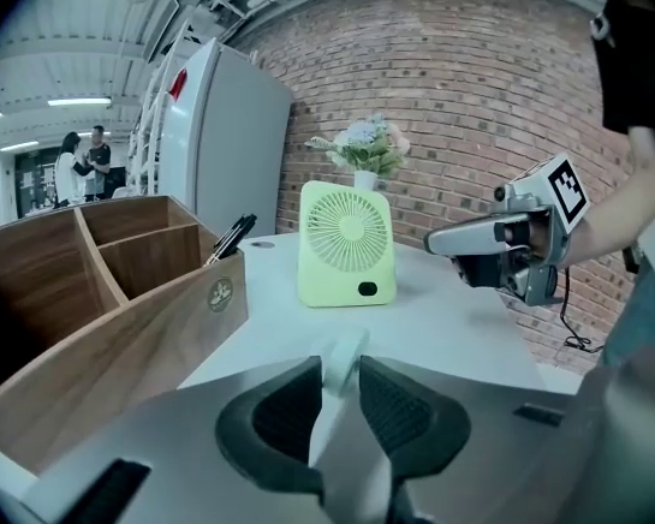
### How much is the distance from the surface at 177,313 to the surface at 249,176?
approx 92.6 cm

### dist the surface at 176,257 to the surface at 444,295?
I get 38.3 cm.

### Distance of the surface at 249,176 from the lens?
I'd estimate 83.7 cm.

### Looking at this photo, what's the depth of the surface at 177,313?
Its depth is about 9.3 cm.

